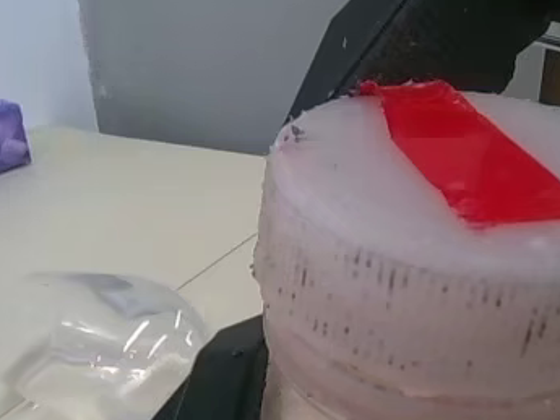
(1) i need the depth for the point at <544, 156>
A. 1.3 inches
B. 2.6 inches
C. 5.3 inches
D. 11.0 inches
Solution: B
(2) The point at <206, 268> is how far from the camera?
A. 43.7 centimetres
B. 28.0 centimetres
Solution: A
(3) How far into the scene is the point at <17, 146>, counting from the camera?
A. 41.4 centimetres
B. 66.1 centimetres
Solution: B
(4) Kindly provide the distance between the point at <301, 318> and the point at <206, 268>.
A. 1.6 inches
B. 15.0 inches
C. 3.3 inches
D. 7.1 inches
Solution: B
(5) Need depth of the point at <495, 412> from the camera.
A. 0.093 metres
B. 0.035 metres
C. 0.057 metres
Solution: C
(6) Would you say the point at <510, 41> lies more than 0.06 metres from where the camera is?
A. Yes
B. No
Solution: A
